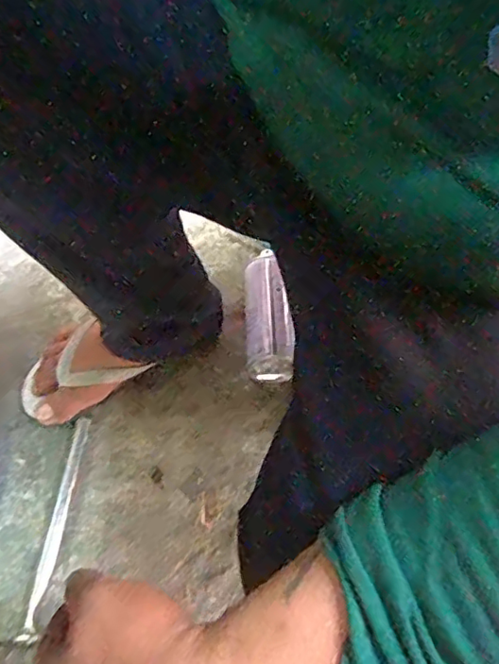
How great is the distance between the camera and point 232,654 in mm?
247

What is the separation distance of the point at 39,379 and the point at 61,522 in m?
0.172

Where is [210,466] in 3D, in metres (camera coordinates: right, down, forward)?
(-0.046, 0.157, 0.670)

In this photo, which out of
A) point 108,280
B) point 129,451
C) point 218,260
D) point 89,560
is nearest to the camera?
point 108,280

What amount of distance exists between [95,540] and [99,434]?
4.75 inches

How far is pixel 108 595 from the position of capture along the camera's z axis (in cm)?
30.1

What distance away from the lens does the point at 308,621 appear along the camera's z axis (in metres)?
0.242

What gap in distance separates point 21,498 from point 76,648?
1.319ft

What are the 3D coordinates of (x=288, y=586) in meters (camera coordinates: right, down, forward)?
(0.018, 0.114, 0.256)

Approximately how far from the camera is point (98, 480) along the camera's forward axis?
0.658m

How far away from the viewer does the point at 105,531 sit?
0.631 meters

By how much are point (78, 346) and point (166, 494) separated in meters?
0.201

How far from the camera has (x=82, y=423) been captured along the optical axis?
681mm

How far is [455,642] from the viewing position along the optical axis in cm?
22.6

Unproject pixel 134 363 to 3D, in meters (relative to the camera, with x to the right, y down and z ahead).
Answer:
(-0.135, 0.037, 0.671)

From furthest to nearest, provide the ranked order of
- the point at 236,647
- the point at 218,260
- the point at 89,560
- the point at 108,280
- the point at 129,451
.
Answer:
the point at 218,260 → the point at 129,451 → the point at 89,560 → the point at 108,280 → the point at 236,647

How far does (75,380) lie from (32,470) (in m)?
0.116

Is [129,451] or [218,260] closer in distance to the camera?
[129,451]

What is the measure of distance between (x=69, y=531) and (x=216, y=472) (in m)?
0.171

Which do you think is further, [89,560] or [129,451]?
[129,451]

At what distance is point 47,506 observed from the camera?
0.642 m

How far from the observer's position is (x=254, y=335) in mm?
703
